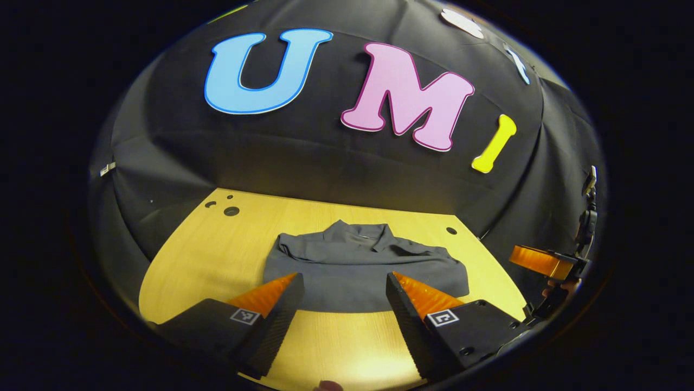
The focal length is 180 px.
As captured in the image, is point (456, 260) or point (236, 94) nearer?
point (236, 94)

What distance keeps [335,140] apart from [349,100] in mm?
127

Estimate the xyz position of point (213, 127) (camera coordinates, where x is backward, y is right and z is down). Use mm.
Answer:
(-329, -359, -225)

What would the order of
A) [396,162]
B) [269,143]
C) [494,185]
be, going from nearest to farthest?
[269,143]
[396,162]
[494,185]

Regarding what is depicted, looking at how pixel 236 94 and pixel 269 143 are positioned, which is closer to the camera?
pixel 236 94

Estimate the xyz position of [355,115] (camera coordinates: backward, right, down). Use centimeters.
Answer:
(-37.9, 2.3, -23.6)

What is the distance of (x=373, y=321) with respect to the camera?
0.28m

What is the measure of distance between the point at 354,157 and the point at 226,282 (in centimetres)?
47.6

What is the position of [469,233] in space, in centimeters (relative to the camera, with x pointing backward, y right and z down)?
(-63.1, 56.1, 17.2)

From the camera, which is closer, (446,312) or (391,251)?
(446,312)

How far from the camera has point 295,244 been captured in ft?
1.30

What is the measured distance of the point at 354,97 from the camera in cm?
34.8

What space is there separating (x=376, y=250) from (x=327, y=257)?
0.456 ft

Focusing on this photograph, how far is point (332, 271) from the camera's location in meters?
0.36

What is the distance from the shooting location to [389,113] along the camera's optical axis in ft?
1.25

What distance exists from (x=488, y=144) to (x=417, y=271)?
0.57 meters

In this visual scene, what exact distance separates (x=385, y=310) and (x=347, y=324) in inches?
3.57

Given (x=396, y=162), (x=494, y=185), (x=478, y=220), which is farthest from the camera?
(x=478, y=220)

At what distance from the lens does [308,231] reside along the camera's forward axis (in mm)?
472

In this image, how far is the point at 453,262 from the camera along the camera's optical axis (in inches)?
16.63

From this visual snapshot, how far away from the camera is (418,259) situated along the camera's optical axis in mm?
402

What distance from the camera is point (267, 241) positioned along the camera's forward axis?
39.8 centimetres

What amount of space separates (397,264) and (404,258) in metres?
0.02
